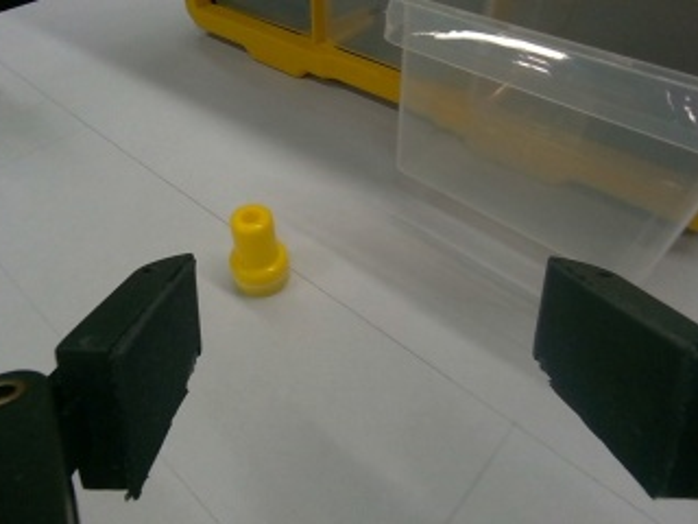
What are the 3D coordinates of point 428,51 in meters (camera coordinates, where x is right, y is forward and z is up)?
(0.027, 0.165, 0.073)

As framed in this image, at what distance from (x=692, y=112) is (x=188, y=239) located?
0.203 meters

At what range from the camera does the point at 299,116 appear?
30.9 cm

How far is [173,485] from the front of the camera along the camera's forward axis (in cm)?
15.9

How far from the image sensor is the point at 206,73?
0.348 metres

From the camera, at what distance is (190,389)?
0.182m

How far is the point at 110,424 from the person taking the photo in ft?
0.211

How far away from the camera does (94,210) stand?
249 millimetres

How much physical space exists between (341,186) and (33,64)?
0.284 meters

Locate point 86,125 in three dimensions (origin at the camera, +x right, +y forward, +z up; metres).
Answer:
(-0.173, 0.302, 0.090)

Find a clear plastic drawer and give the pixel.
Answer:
(570, 121)

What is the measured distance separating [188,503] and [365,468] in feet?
0.199

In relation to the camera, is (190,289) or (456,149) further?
(456,149)

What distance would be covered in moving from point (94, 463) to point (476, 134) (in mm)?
172

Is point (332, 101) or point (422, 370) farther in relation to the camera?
point (332, 101)

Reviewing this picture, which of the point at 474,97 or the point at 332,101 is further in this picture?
the point at 332,101

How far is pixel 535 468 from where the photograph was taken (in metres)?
0.165

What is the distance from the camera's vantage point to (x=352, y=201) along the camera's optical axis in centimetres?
25.3

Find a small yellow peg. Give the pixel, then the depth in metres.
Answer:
(258, 252), 0.194 metres
